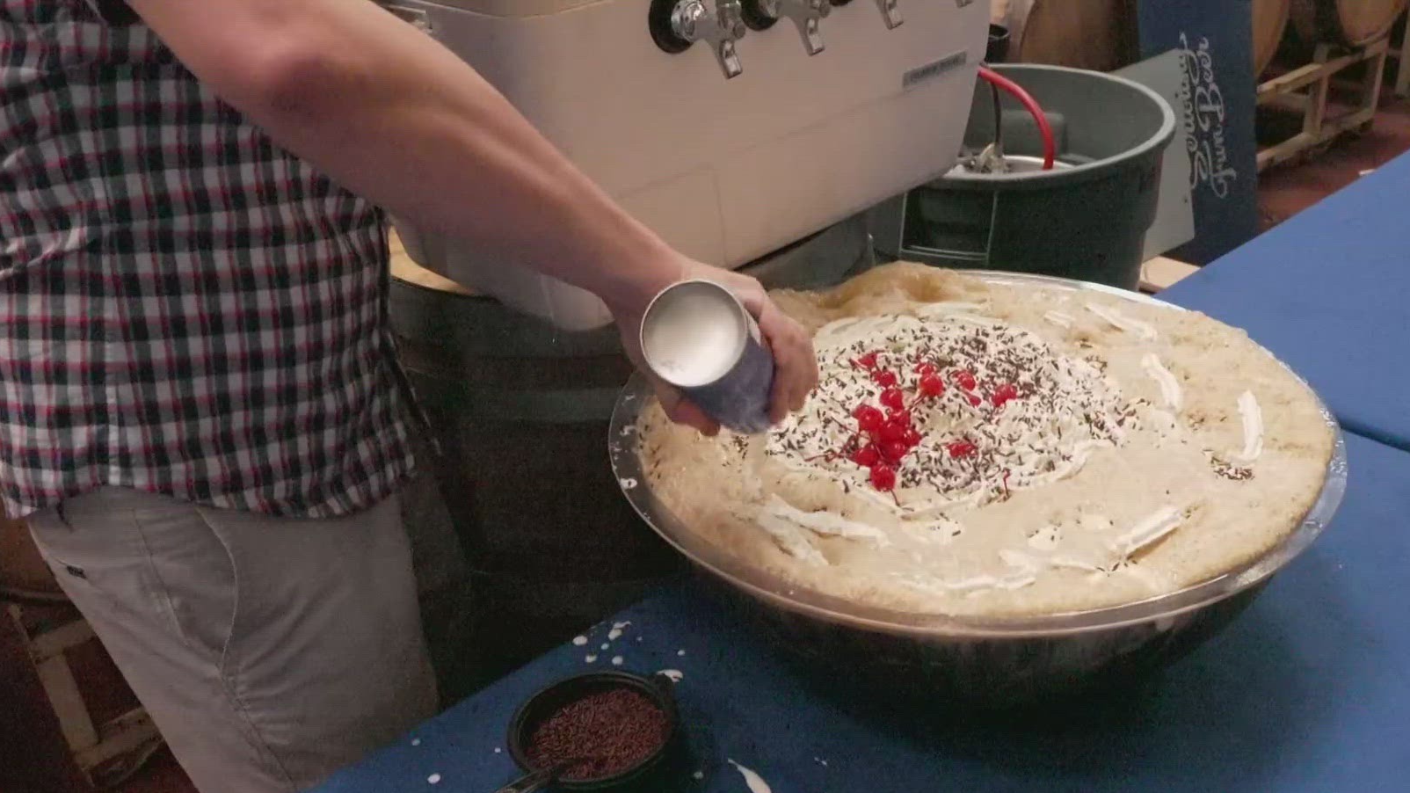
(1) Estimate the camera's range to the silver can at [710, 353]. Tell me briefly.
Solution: 1.18 m from the camera.
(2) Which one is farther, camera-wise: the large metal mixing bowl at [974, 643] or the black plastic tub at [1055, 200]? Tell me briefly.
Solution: Probably the black plastic tub.
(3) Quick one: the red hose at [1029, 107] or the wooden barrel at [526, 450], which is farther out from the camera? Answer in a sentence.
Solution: That's the red hose.
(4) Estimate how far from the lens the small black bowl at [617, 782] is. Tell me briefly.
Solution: Somewhere near 1.18 m.
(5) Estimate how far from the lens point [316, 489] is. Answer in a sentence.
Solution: It's roughly 1.37 m from the lens.
